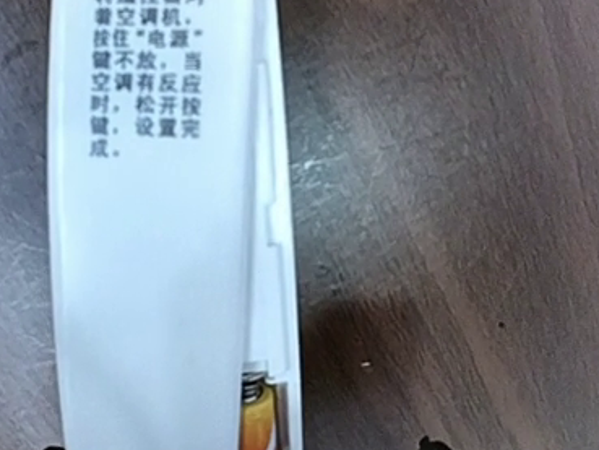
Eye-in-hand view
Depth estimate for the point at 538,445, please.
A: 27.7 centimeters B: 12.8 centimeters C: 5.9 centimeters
B

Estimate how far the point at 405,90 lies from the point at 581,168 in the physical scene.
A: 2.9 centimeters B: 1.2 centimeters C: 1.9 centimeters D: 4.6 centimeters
D

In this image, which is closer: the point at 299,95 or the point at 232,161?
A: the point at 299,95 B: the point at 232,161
B

